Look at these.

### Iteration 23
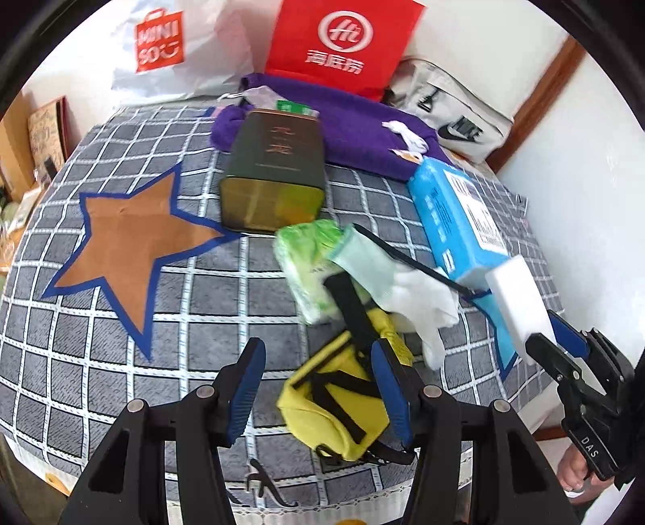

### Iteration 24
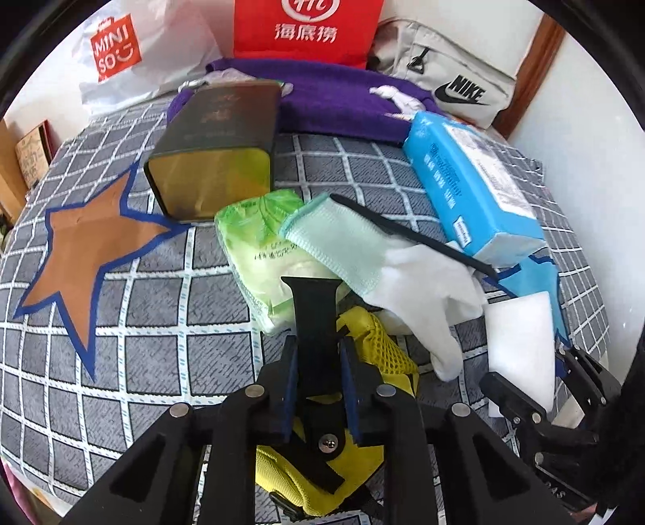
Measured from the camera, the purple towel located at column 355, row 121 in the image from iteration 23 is 358 millimeters away.
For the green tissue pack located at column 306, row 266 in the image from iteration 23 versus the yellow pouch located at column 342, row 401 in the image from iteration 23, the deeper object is the green tissue pack.
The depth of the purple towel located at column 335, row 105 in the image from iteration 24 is 201 millimeters.
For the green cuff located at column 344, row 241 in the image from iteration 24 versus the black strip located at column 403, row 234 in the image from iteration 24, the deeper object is the black strip.
